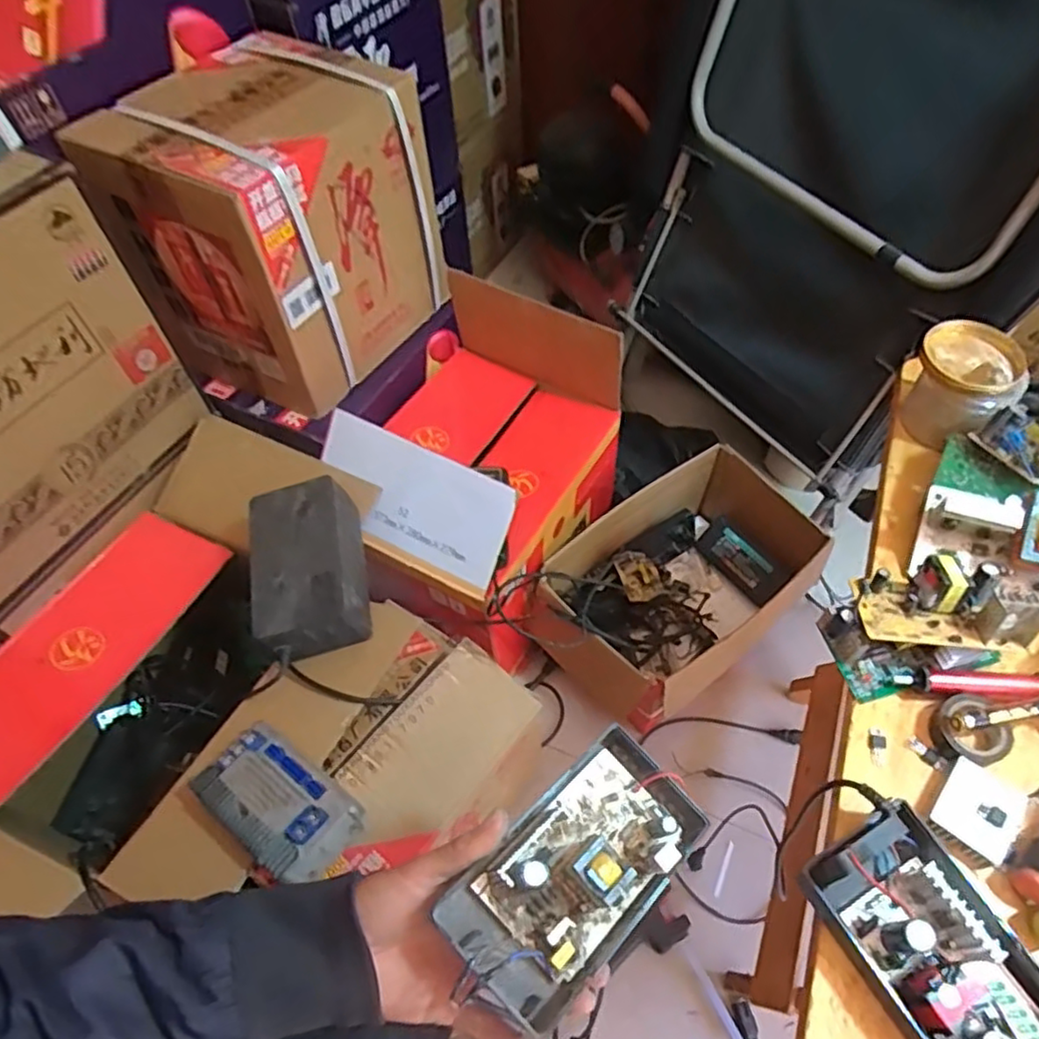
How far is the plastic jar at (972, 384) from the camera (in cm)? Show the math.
Endpoints: (911, 384), (1027, 384)
Physical span ≈ 10.3 cm
Span in pixels = 1027 − 911 = 116 px
Focal length ≈ 660 px
Depth = focal length × physical span ÷ span in pixels = 660 × 10.3 ÷ 116 = 58.6 cm
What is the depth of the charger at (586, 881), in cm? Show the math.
Endpoints: (679, 784), (476, 997)
Physical span ≈ 18.3 cm
Span in pixels = √((679 − 476)² + (997 − 784)²) = 294 px
Depth = focal length × physical span ÷ span in pixels = 660 × 18.3 ÷ 294 = 41.1 cm
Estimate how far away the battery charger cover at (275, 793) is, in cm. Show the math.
Endpoints: (226, 747), (334, 864)
Physical span ≈ 15.0 cm
Span in pixels = √((334 − 226)² + (864 − 747)²) = 159 px
Depth = focal length × physical span ÷ span in pixels = 660 × 15.0 ÷ 159 = 62.3 cm
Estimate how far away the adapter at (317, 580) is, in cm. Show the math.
Endpoints: (309, 479), (309, 658)
Physical span ≈ 20.3 cm
Span in pixels = 658 − 479 = 179 px
Depth = focal length × physical span ÷ span in pixels = 660 × 20.3 ÷ 179 = 74.8 cm
